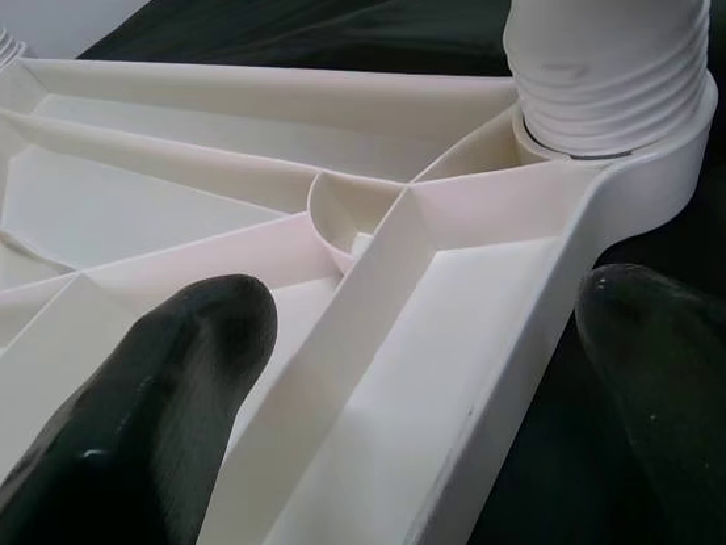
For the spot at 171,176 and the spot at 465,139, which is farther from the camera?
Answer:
The spot at 171,176.
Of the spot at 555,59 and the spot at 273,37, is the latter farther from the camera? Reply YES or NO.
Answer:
YES.
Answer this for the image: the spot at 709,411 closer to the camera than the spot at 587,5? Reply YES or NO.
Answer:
YES.
